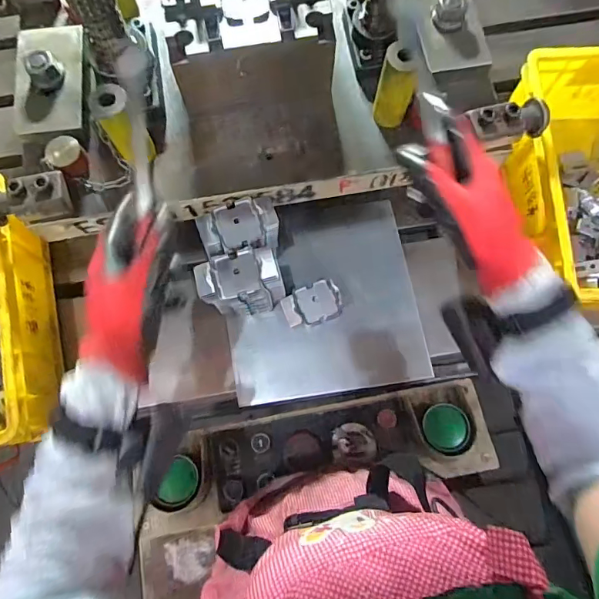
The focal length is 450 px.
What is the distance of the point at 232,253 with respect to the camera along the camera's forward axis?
53.2 centimetres

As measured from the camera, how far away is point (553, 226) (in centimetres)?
55.3

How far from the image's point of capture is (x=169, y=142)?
56.1 cm

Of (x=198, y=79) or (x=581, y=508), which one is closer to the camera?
(x=581, y=508)

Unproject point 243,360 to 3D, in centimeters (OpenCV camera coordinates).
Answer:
(-7.6, 8.3, 61.9)

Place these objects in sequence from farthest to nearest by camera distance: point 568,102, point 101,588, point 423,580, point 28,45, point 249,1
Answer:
1. point 568,102
2. point 28,45
3. point 249,1
4. point 101,588
5. point 423,580

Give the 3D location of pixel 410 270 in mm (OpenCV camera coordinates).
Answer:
(164, -42, 668)

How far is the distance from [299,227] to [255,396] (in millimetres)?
251

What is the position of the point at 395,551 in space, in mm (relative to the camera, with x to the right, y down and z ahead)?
(61, 161, 290)

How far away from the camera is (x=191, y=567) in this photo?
136.0 cm

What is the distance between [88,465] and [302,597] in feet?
0.598

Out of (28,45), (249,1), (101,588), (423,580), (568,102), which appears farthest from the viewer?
(568,102)

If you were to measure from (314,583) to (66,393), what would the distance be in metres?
0.223

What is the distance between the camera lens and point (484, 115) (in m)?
0.522

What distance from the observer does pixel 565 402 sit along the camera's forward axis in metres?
0.375

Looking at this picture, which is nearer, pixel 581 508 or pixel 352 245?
pixel 581 508

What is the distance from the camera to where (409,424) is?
71.8 centimetres

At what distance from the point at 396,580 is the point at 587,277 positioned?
45.5 cm

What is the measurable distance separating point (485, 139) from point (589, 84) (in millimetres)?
250

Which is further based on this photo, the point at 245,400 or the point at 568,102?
the point at 568,102

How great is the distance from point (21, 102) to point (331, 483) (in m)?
0.588

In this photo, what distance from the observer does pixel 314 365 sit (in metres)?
0.628

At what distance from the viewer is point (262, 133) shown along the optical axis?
1.810ft
